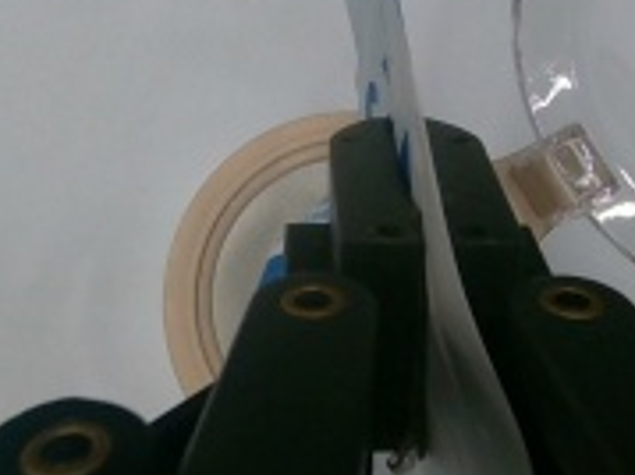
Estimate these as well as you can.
1. Distance between the spot at pixel (x=572, y=72) and the spot at pixel (x=161, y=150) please
[A] 14.8 centimetres [B] 51.6 centimetres [C] 27.7 centimetres
A
2. Which one is more in the foreground, the spot at pixel (x=243, y=218) or the spot at pixel (x=161, y=150)?
[A] the spot at pixel (x=243, y=218) [B] the spot at pixel (x=161, y=150)
A
3. Work out which of the spot at pixel (x=498, y=214) and the spot at pixel (x=225, y=253) is closer to the camera.
[A] the spot at pixel (x=225, y=253) [B] the spot at pixel (x=498, y=214)
B
4. Let me check the distance from the spot at pixel (x=498, y=214) to the spot at pixel (x=143, y=196).
[A] 37.1 centimetres [B] 17.4 centimetres
B
5. How far do you reckon the spot at pixel (x=243, y=218) is from the spot at pixel (x=225, y=253)?
0.8 centimetres
6. Of the two, the spot at pixel (x=572, y=72) and the spot at pixel (x=150, y=54), which one is farther back?
[A] the spot at pixel (x=572, y=72) [B] the spot at pixel (x=150, y=54)
B
7. Work out how far the spot at pixel (x=143, y=196) is from the camera's viewpoint.
[A] 25.0 centimetres [B] 53.7 centimetres [C] 11.7 centimetres [D] 115.2 centimetres
A
